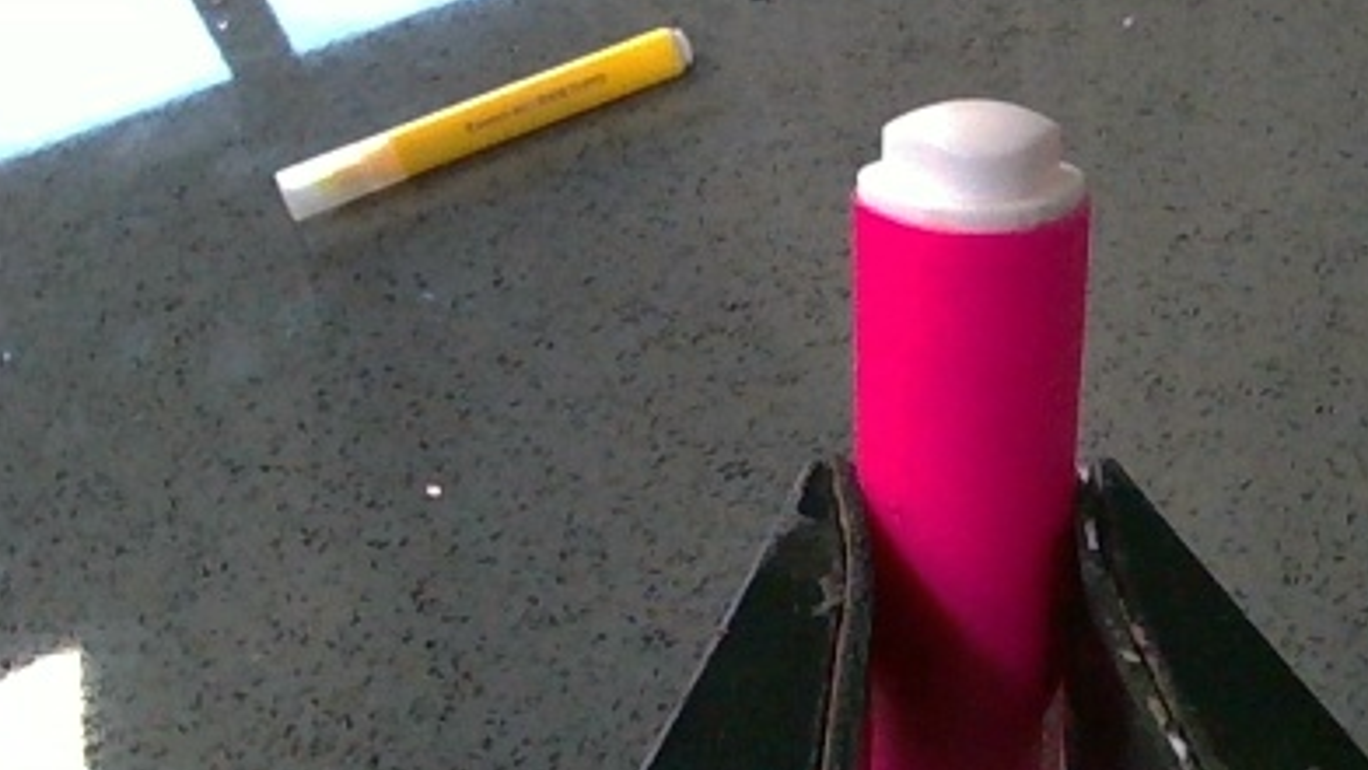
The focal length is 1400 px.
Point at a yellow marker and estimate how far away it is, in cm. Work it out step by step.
Pixel: (488, 120)
Opposite edges: (286, 200), (687, 45)
Apparent span = √((687 - 286)² + (200 - 45)²) = 430 px
Real span ≈ 13.3 cm
Depth = focal length × real span / apparent span = 1400 × 13.3 / 430 = 43.3 cm
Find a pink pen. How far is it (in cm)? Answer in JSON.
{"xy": [967, 393], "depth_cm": 8.7}
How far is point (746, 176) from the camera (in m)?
0.412
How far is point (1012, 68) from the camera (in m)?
0.436
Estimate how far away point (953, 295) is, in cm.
8.5
